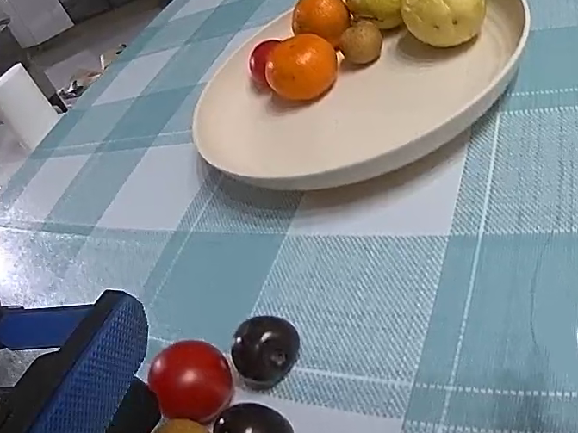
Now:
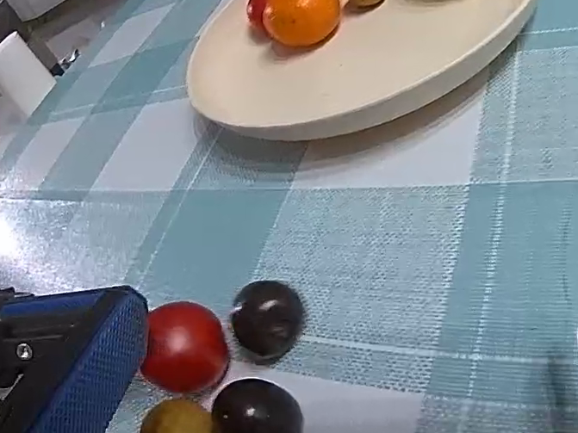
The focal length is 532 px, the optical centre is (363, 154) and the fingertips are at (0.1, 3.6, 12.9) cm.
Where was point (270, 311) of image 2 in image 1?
[267, 342]
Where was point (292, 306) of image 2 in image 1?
[287, 337]
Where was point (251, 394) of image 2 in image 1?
[250, 416]
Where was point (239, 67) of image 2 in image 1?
[241, 118]
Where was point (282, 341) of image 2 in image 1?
[277, 369]
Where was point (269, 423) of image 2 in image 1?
out of view
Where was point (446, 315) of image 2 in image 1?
[424, 351]
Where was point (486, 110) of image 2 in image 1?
[467, 167]
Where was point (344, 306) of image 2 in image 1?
[333, 342]
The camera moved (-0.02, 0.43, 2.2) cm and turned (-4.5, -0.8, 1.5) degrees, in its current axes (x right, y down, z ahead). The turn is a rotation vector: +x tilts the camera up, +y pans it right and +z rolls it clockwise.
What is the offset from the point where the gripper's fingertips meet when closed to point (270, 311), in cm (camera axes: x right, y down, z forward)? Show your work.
In image 1: (267, 342)
Lens distortion: too large to triangulate
Depth ≈ 16.3 cm
Right of the camera ≈ -3.0 cm
Down from the camera ≈ 5.0 cm
Offset = (right, down, depth) − fingertips = (-3.0, 5.0, 16.3) − (0.1, 3.6, 12.9) = (-3.1, 1.4, 3.4) cm
Would closing now pinch that exact spot? no
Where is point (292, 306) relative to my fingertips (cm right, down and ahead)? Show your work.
In image 1: (287, 337)
Lens distortion: too large to triangulate
Depth ≈ 16.7 cm
Right of the camera = (x − centre x) × depth / focal length = (292 − 363) × 16.7 / 532 = -2.2 cm
Down from the camera = (y − centre y) × depth / focal length = (306 − 154) × 16.7 / 532 = 4.8 cm
Offset = (right, down, depth) − fingertips = (-2.2, 4.8, 16.7) − (0.1, 3.6, 12.9) = (-2.3, 1.2, 3.8) cm
Would closing now pinch that exact spot? no
